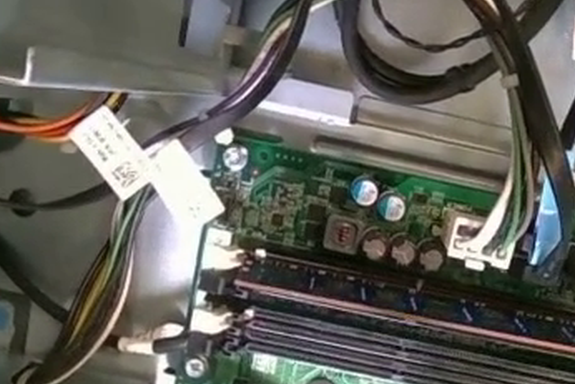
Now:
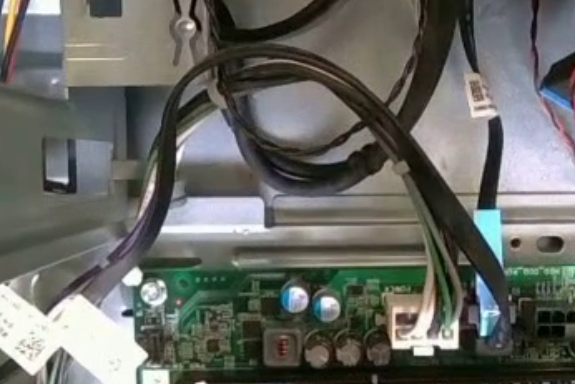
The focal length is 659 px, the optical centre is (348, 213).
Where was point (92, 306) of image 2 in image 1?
[185, 152]
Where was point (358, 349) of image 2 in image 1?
[413, 251]
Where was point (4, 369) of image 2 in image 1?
[90, 193]
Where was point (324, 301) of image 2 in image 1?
[391, 201]
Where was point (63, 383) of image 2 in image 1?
[138, 220]
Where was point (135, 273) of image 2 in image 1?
[228, 133]
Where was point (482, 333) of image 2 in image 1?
[532, 261]
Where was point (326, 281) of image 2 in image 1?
[395, 184]
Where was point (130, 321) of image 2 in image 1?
[207, 180]
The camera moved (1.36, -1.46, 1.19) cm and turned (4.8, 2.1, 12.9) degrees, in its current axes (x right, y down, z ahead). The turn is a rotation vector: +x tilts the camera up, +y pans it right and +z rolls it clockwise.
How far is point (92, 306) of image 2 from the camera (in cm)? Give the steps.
In image 1: (185, 152)
Lens distortion: small
Corrected for the turn = (185, 152) rotated by (-4.8, -2.1, -12.9) degrees = (156, 247)
Disparity in x = 156 - 92 = 64 px
Pixels from centre = 156 - 348 = -192 px
Depth = (focal length * move right - pixels from centre * move ahead) / disparity = (659 * 1.36 - (-192) * 1.19) / 64 = (896.24 - (-228.48)) / 64 = 1124.72 / 64 = 17.6 cm
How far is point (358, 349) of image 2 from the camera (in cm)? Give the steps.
In image 1: (413, 251)
Lens distortion: small
Corrected for the turn = (413, 251) rotated by (-4.8, -2.1, -12.9) degrees = (402, 293)
Disparity in y = 293 - 349 = -56 px
Pixels from centre = 293 - 213 = 80 px
Depth = (focal length * move down - pixels from centre * move ahead) / disparity = (659 * (-1.46) - 80 * 1.19) / (-56) = (-962.14 - 95.2) / (-56) = -1057.34 / (-56) = 18.9 cm
